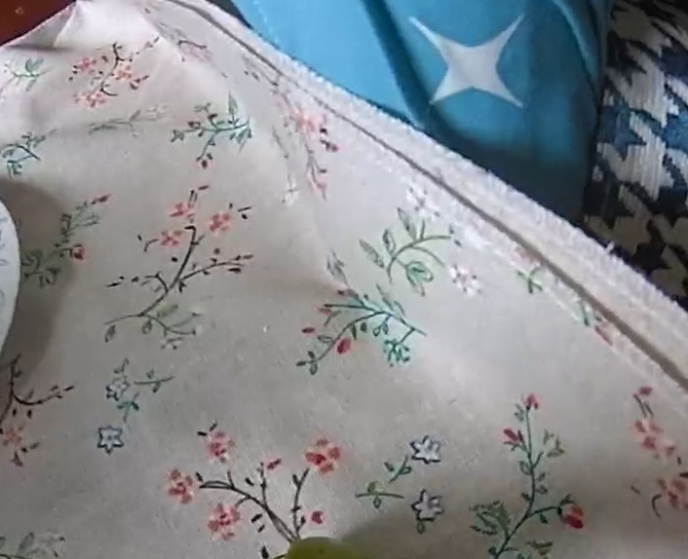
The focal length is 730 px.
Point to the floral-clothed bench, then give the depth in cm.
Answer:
[272,311], 24.5 cm

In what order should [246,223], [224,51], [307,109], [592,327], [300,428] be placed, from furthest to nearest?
[246,223] → [224,51] → [300,428] → [307,109] → [592,327]

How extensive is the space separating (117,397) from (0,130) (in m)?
0.213

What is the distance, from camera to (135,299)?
0.265 m

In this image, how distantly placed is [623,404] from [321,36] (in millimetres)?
109

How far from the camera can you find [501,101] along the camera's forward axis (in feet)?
0.540

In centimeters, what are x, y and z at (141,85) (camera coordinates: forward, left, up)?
(35.8, 10.1, 10.4)

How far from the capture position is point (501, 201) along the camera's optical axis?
0.153m

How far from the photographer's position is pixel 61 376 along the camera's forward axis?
24.7cm

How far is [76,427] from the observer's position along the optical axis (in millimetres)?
229

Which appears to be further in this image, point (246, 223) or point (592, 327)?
point (246, 223)

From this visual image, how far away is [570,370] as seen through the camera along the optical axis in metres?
0.162

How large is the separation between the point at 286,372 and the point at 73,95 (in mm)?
227

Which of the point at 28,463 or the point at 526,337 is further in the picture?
the point at 28,463

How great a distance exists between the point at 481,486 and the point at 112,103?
26.8cm

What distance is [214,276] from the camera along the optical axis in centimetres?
26.5

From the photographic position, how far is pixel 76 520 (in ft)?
0.686

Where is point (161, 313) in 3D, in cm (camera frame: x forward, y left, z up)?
(25.5, 6.5, -1.1)
